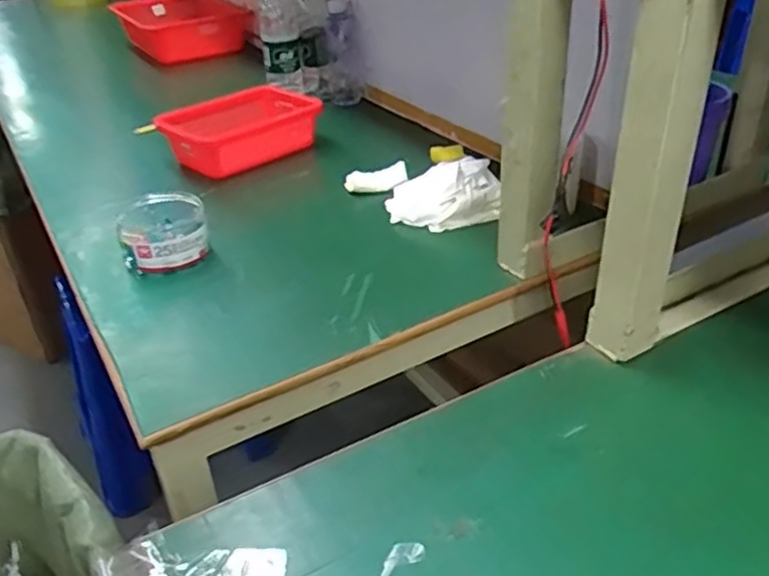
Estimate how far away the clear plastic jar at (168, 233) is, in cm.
78.3
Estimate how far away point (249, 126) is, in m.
1.00
